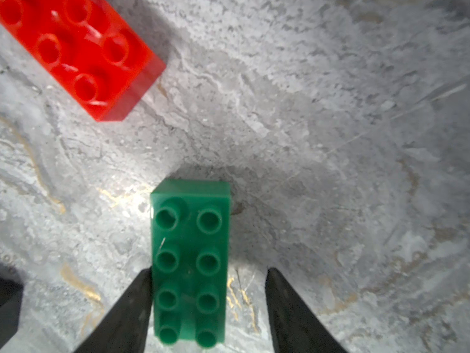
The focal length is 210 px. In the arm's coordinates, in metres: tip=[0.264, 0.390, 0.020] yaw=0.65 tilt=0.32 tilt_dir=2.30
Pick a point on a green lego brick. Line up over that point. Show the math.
Green lego brick: pixel (190, 261)
Where the gripper would land: (212, 281)
Error right in the picture ≈ -0.009 m
Error up in the picture ≈ 0.016 m
Picture right, in the arm's axes = (cos(yaw), sin(yaw)) = (cos(0.65), sin(0.65)) = (0.796, 0.605)
Picture up, in the arm's axes = (-sin(yaw), cos(yaw)) = (-0.605, 0.796)
Move = error right × picture right + error up × picture up = -0.009 × (0.796, 0.605) + 0.016 × (-0.605, 0.796) = (-0.017, 0.007) m
Target = tip + move = (0.264, 0.390) + (-0.017, 0.007) = (0.247, 0.397) m
Length of the move = √((-0.017)² + 0.007²) = 0.018 m
Lined up before moving (within 0.02 m)? 0.018 < 0.02, so yes
